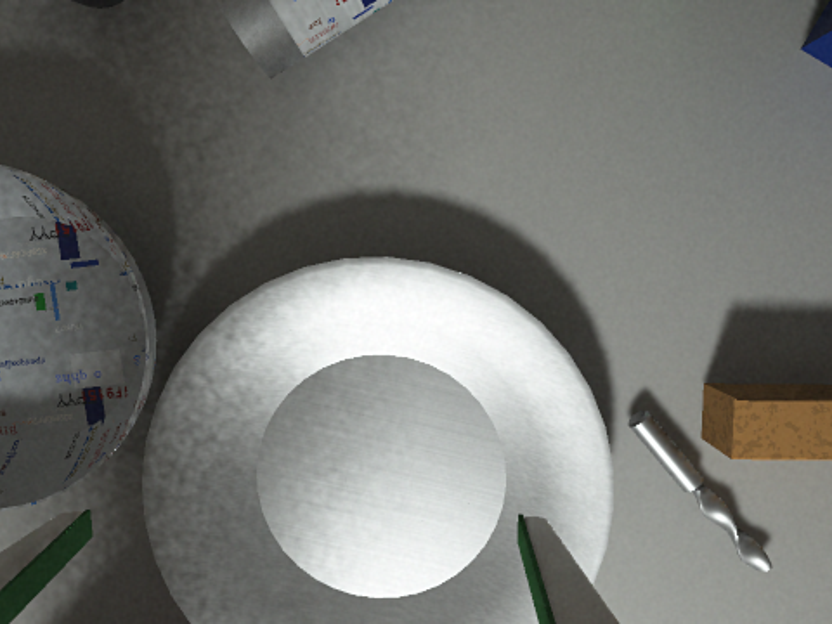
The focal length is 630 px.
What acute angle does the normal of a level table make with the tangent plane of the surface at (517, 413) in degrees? 66 deg
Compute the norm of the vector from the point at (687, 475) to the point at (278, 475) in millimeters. 165 mm
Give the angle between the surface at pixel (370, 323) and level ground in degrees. 25 deg
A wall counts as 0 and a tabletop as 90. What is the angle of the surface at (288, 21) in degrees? 43 deg
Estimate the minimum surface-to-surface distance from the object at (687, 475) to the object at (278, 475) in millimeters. 19 mm
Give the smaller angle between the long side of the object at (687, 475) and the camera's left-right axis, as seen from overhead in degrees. 50 deg
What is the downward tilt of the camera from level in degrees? 85 deg
